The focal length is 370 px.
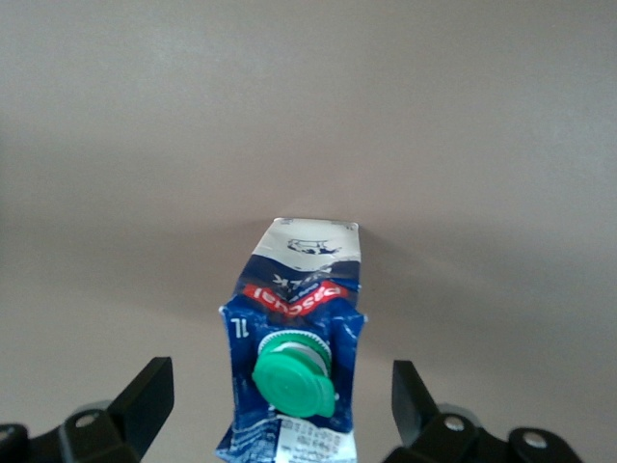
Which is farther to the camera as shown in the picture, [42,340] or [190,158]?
[42,340]

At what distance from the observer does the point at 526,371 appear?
34.9 cm

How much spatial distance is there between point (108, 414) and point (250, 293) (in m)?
0.073

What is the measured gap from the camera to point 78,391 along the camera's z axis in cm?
40.0

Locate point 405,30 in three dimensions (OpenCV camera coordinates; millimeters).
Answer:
(74, -158, 289)

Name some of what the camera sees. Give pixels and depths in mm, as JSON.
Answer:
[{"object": "milk", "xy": [294, 319], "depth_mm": 163}]

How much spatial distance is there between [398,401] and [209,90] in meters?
0.279

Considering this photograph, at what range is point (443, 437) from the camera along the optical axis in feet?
0.323

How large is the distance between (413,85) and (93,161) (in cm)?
28.7

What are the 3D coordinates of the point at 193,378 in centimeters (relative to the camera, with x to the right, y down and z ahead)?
(-12.1, 15.0, 38.3)

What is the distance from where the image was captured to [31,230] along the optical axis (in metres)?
0.359

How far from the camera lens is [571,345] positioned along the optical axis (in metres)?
0.339

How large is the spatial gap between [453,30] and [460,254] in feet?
0.595

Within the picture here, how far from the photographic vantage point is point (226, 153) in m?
0.324

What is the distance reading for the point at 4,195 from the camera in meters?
0.352

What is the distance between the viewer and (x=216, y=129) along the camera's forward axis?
320 millimetres

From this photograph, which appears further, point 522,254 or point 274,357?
point 522,254
